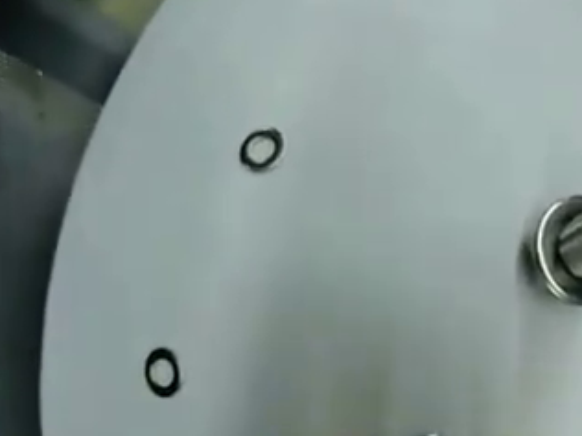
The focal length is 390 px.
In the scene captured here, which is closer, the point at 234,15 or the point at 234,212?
the point at 234,212

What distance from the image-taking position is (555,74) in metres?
0.133

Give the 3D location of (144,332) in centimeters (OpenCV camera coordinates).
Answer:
(-6.3, 4.3, 14.9)

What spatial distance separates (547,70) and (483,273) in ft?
0.320

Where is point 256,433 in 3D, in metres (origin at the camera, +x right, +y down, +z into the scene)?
(-0.016, 0.074, 0.124)

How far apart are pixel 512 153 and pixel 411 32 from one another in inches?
2.91

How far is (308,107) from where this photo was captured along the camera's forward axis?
0.157 meters

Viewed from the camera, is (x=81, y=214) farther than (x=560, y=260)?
Yes

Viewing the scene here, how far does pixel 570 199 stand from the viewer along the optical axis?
0.101 metres

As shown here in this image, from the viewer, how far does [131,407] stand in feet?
0.467

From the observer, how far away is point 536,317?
108mm

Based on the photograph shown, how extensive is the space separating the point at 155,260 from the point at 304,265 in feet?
0.215

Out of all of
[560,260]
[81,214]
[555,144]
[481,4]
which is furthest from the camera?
[81,214]

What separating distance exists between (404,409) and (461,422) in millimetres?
20

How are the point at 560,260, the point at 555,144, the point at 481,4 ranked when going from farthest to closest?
the point at 481,4, the point at 555,144, the point at 560,260

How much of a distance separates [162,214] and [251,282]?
0.174ft

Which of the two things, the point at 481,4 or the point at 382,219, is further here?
the point at 481,4

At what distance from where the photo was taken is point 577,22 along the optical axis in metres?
0.139

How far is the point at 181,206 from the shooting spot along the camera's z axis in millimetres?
160

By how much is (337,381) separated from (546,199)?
9.9 centimetres

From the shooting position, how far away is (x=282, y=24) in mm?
179

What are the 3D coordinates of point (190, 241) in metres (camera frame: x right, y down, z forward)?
(-0.041, 0.008, 0.154)

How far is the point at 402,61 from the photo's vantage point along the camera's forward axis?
15.3cm
